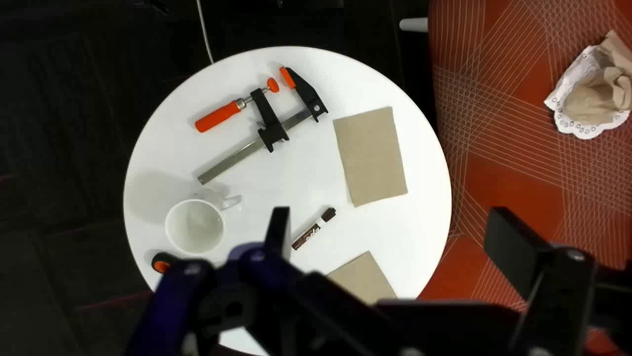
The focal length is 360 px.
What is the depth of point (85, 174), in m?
1.357
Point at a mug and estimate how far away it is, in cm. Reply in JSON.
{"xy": [195, 227], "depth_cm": 62.5}
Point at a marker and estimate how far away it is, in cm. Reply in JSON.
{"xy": [313, 228], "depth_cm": 67.5}
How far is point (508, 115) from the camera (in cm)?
98.6
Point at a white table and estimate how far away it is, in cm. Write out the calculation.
Location: (306, 170)
Edges: (129, 164), (448, 176)
Size in pixels = sqrt((448 - 129)^2 + (176 - 164)^2) = 319 px
Actual size ≈ 57.5 cm
Distance = focal length * actual size / size in pixels = 360 * 57.5 / 319 = 64.9 cm
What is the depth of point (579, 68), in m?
0.893
